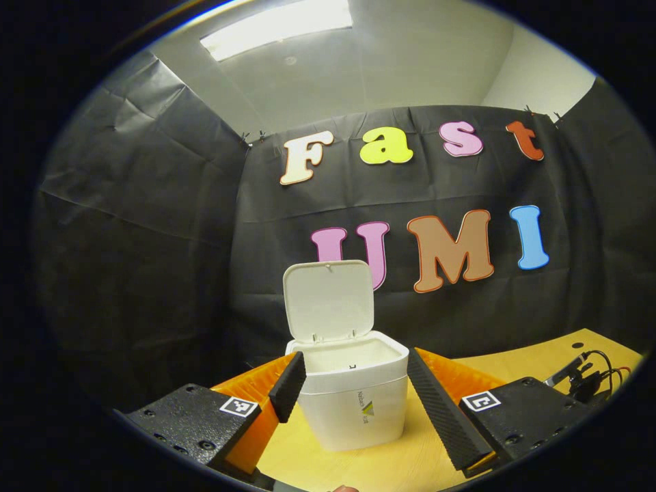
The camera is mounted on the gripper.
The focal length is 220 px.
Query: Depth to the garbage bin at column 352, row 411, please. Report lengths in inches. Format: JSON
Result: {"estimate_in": 10.2}
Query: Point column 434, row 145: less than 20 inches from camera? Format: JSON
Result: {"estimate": false}
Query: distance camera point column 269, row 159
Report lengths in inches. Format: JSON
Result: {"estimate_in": 40.3}
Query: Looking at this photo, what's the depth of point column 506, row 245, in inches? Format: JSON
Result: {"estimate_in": 23.1}
